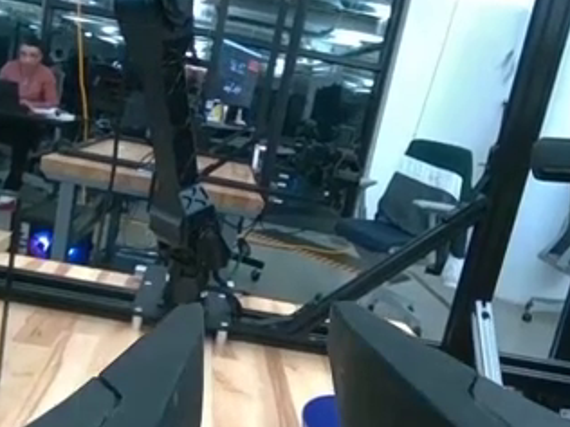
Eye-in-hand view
The real-world distance between the spot at pixel x=516, y=287 and the spot at pixel x=62, y=327 is approximately 3.70m.
The real-world distance between the spot at pixel x=22, y=141 and the spot at pixel x=85, y=391 is approximately 3.83m.
The real-world distance between the spot at pixel x=320, y=186 and the spot at pixel x=538, y=278 is approximately 2.05m.
The distance between the camera and the spot at pixel x=85, y=391 comes out to 0.07m.
The spot at pixel x=22, y=141 sits 3.51m from the camera.
As for the spot at pixel x=62, y=327 and the spot at pixel x=538, y=278, the farther away is the spot at pixel x=538, y=278.
The camera depth at the spot at pixel x=345, y=244 is 3.49m.
